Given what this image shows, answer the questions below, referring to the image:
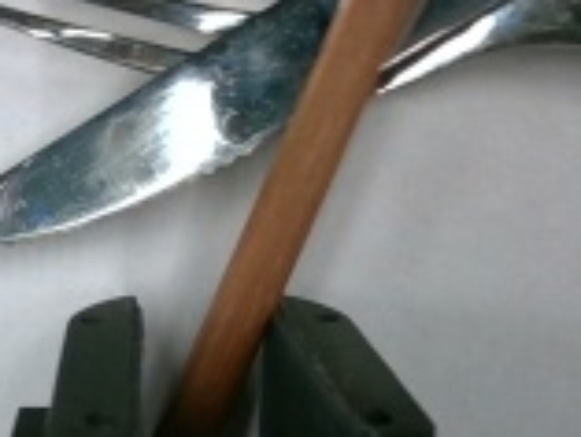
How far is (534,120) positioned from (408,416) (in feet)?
0.182

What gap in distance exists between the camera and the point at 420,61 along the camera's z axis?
0.107 metres

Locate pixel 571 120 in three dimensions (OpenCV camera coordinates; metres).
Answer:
(0.035, -0.012, 0.114)

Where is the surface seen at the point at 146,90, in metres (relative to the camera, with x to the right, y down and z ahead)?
(-0.019, -0.016, 0.104)

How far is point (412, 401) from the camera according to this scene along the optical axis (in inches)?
2.94

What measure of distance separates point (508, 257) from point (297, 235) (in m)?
0.034

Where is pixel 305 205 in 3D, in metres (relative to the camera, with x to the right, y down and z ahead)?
(0.001, -0.001, 0.098)

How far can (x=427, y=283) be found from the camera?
11.2cm

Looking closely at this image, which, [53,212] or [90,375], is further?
[53,212]

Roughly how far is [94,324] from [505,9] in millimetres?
63

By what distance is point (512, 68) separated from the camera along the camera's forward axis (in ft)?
0.375

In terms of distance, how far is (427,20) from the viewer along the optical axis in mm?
106

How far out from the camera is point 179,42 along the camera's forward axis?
4.35 inches

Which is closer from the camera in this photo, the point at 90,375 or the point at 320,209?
the point at 90,375

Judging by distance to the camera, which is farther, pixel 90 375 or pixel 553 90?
pixel 553 90

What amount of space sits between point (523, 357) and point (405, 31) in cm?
4.5

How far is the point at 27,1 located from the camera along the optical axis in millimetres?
110

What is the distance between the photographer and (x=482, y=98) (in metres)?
0.114

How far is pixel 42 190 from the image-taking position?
10.2cm

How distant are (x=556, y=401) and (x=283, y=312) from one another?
44 mm
